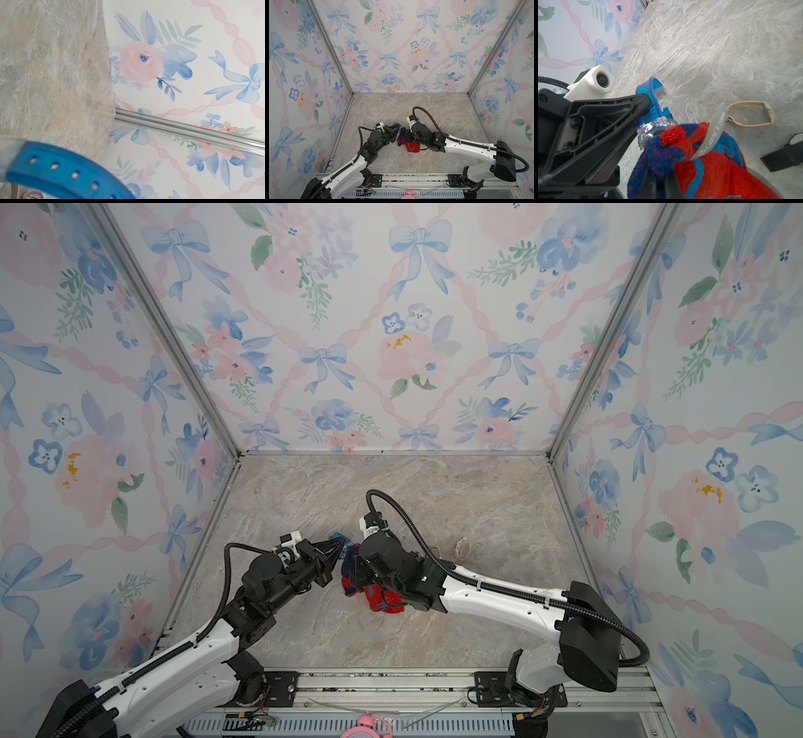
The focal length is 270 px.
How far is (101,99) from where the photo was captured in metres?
0.702

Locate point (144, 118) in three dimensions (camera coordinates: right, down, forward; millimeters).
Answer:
(41, 67, 904)

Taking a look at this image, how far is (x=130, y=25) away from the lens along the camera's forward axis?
0.670m

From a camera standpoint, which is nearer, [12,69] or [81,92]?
[12,69]

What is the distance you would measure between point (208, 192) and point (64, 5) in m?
0.627

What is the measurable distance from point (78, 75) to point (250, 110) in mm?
509

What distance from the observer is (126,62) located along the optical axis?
75.7cm

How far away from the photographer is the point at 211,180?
813 millimetres

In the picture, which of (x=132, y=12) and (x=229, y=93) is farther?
(x=229, y=93)

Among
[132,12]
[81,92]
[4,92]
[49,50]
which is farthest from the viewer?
[132,12]

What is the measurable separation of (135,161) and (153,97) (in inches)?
7.77

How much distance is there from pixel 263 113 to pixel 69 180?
0.796 meters

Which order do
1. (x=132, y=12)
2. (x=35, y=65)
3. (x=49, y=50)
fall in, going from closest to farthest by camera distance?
(x=35, y=65), (x=49, y=50), (x=132, y=12)

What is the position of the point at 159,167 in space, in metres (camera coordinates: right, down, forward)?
(0.087, 0.206, 0.837)

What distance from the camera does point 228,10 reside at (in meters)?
0.580

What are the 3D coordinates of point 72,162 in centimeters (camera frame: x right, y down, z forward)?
(-1.7, 1.7, 7.7)

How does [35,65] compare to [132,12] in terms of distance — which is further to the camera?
[132,12]

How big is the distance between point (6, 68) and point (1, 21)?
4.6 centimetres

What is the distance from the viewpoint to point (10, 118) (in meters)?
0.341

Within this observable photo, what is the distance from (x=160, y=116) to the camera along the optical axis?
89.6 cm

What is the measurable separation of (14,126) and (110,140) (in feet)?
1.778

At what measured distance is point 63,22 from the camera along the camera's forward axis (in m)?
0.445

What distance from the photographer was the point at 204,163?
33.25 inches
